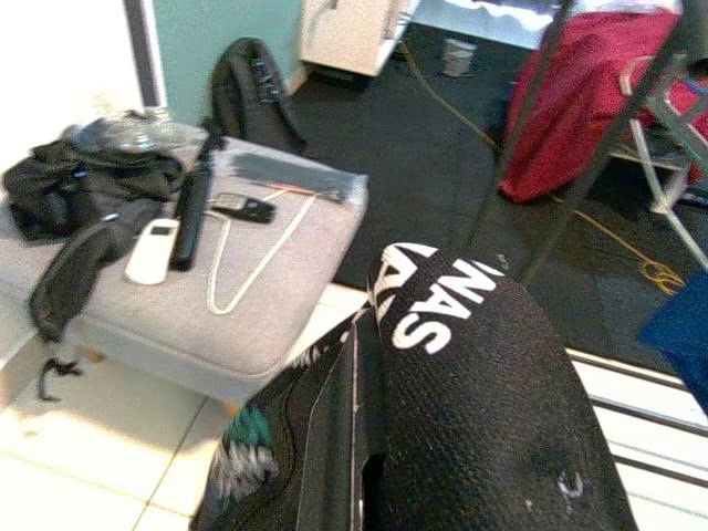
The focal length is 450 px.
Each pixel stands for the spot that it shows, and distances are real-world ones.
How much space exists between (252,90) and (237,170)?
552 millimetres

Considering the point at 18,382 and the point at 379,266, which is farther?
the point at 18,382

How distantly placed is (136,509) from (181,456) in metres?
0.111

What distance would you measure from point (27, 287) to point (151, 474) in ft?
1.309

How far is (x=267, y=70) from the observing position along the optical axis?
1388mm

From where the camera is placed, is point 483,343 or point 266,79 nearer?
point 483,343

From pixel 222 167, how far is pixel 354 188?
273 mm

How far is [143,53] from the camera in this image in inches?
37.84

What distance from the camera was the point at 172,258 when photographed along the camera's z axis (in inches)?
27.82

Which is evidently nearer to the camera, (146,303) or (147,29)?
(146,303)

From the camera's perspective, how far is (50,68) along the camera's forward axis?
75.8 centimetres

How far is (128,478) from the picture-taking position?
81.1cm

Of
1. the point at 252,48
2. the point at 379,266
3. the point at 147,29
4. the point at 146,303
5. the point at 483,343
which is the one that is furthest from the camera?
the point at 252,48

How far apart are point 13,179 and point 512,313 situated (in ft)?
2.617

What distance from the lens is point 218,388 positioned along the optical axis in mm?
679

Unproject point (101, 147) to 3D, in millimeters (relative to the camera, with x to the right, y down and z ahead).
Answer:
(-394, -182, 688)

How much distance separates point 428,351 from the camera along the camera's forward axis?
7.7 cm

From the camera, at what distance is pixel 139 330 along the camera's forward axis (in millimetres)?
661

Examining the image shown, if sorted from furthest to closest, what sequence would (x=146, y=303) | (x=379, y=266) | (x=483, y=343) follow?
1. (x=146, y=303)
2. (x=379, y=266)
3. (x=483, y=343)

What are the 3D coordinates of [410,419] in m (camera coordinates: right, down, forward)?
(0.009, 0.024, 0.071)

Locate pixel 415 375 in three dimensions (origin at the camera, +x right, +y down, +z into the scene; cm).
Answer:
(1.0, 1.8, 7.5)

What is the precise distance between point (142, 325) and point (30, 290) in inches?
7.64

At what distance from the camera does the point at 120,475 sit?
0.813 m
